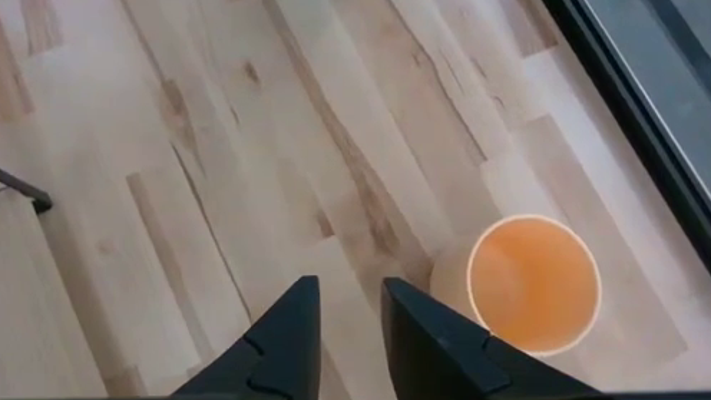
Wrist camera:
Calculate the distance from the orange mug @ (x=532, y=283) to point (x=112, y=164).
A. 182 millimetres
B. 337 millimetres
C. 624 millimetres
B
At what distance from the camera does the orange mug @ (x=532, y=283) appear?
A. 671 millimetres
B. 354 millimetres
B
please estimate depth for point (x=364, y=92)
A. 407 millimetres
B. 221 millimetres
A
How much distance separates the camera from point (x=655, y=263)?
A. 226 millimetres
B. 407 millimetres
B
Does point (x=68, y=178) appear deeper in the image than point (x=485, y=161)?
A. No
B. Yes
A
